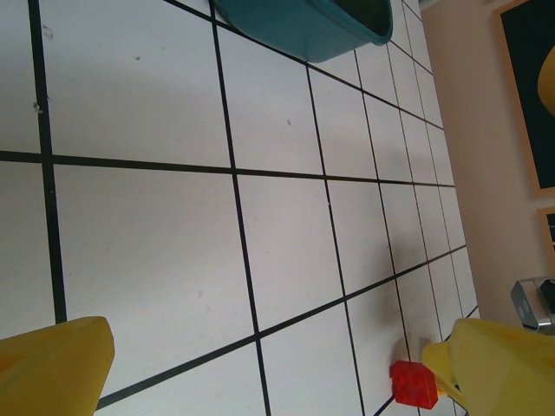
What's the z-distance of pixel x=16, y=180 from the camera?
0.128 m.
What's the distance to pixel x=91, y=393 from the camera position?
Roughly 0.085 m from the viewpoint.
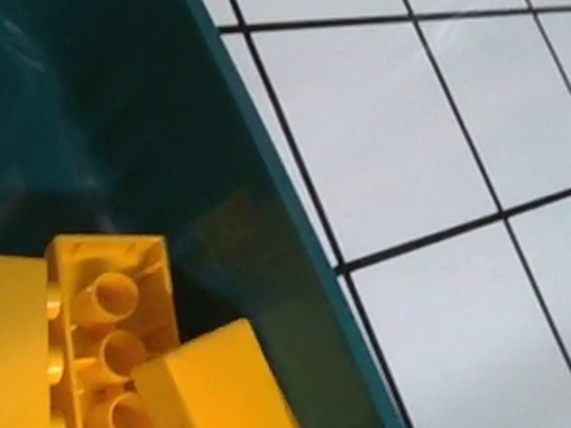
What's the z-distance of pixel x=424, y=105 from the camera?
0.341 m.
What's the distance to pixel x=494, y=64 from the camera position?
Roughly 0.383 m from the viewpoint.
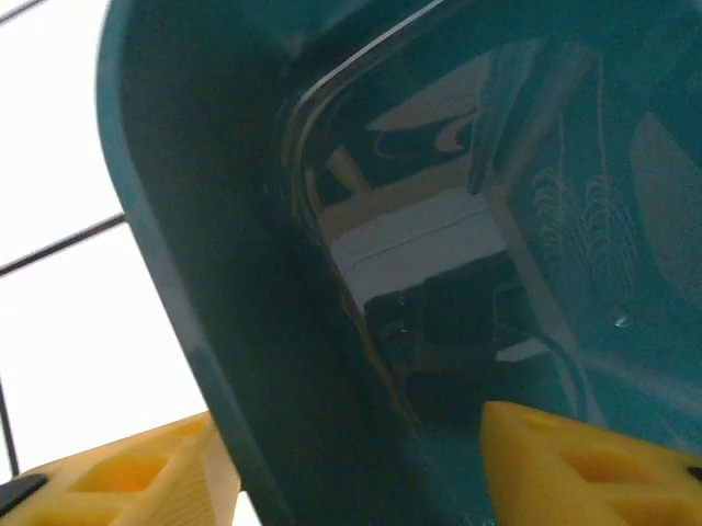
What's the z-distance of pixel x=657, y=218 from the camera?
0.119 m.
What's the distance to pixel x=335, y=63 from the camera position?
Roughly 0.138 m from the viewpoint.
